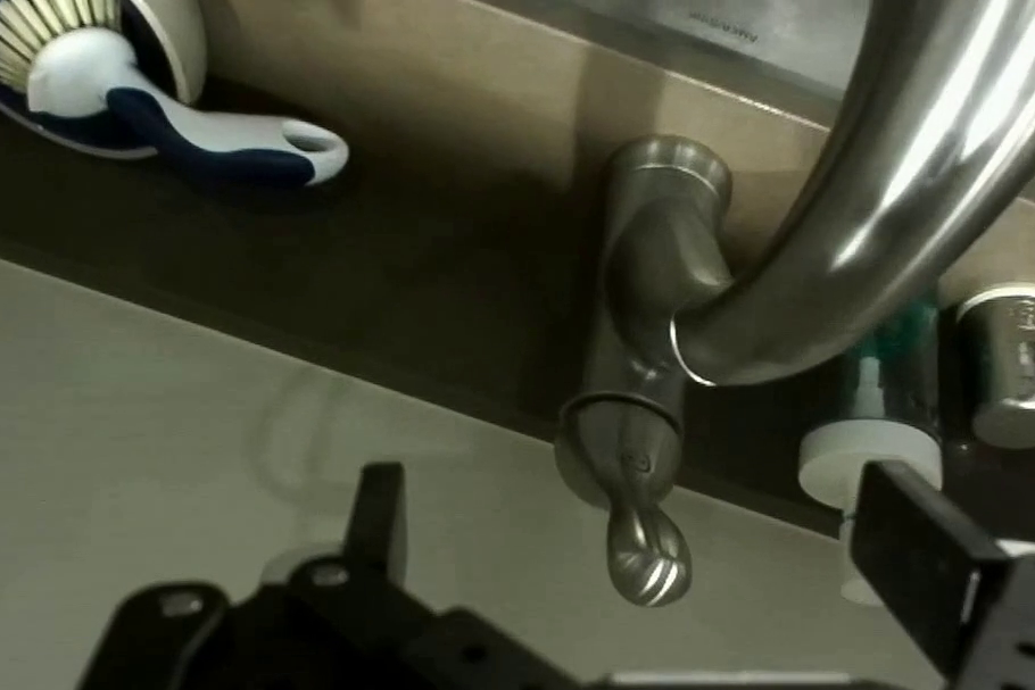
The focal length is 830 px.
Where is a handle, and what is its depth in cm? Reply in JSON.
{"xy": [278, 151], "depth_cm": 38.7}
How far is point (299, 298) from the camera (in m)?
0.435
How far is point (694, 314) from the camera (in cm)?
23.8
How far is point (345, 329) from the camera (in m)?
0.434
